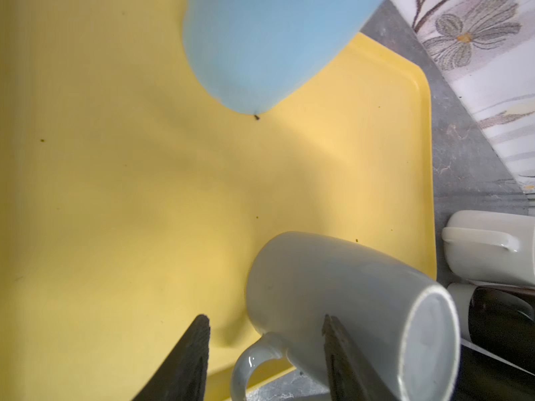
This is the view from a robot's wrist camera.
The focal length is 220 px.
Turn this photo 90° to the right: does the pale mug at (315, 276) end up above or below the black mug at (512, 320)?
Options: above | below
above
Nudging the black mug at (512, 320) sideways with fingers on its right side in the camera's view: away from the gripper or toward the gripper?
Options: toward the gripper | away from the gripper
toward the gripper
If the wrist turned the camera away from the tray at (144, 187), would it be turning right or left?
Options: left | right
right
Where would the tray at (144, 187) land, top or bottom, once the image is given a quarter-turn counterclockwise?
Options: top | bottom
bottom
